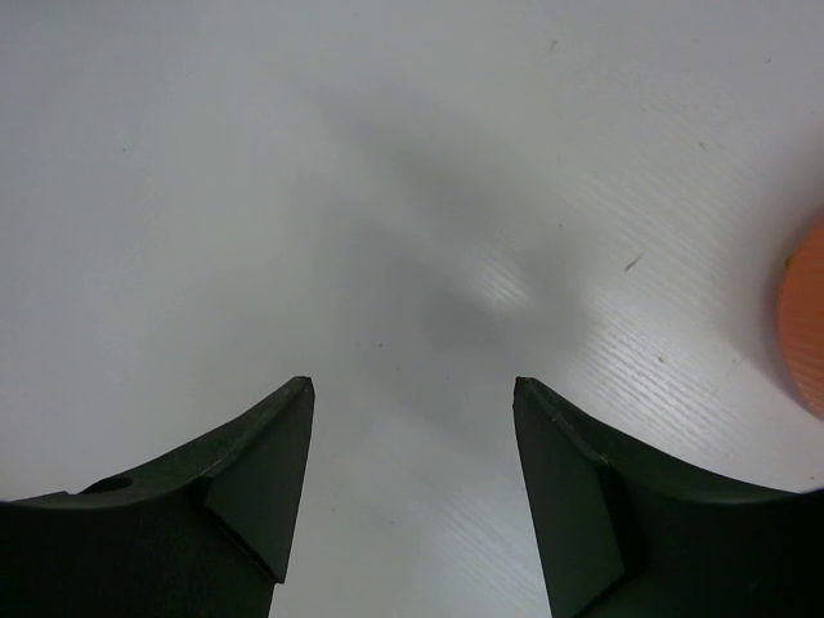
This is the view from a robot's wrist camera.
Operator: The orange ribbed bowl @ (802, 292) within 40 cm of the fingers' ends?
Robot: Yes.
